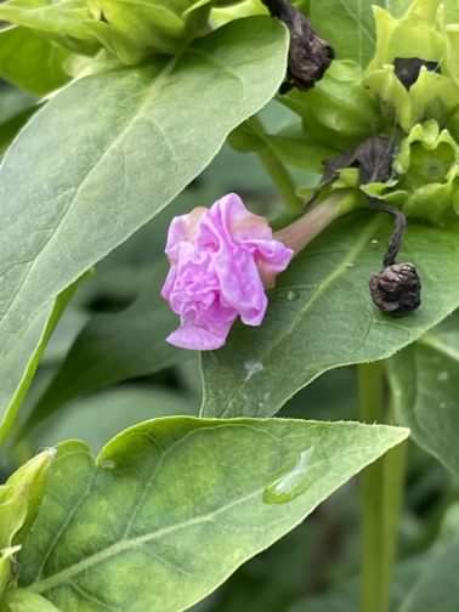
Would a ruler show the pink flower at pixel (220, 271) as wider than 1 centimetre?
Yes
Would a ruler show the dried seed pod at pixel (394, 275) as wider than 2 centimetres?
No
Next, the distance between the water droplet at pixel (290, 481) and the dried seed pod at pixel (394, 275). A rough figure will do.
Looks like 5 centimetres.
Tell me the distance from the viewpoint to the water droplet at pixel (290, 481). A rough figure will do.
It's roughly 34 centimetres from the lens.
